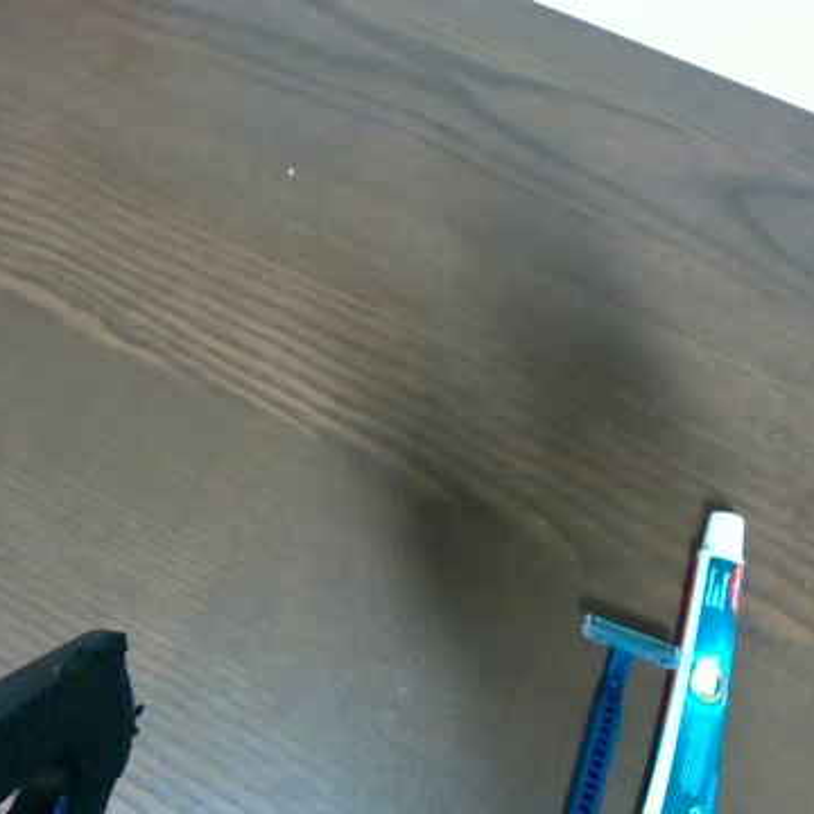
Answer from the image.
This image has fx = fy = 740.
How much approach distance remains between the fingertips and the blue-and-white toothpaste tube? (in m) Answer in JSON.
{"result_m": 0.133}
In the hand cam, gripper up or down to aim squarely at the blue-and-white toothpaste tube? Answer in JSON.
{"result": "down"}
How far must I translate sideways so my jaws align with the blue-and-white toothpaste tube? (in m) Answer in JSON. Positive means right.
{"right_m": 0.090}
